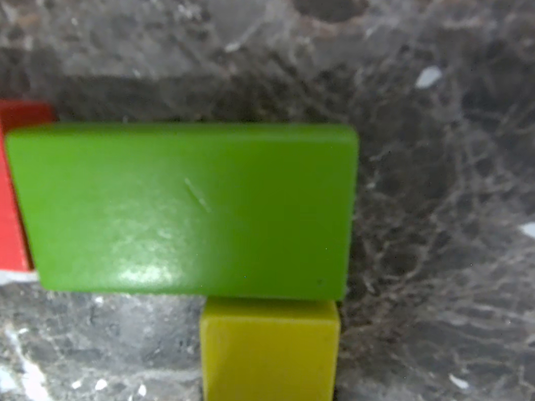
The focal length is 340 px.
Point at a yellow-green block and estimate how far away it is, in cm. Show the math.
Location: (269, 343)
Edges: (204, 392), (332, 395)
Apparent size = √((332 − 204)² + (395 − 392)²) = 128 px
Actual size ≈ 2.8 cm
Depth = focal length × actual size / apparent size = 340 × 2.8 / 128 = 7.4 cm
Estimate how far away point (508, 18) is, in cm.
6.1
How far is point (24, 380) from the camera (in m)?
0.099
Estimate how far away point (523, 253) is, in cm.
7.6
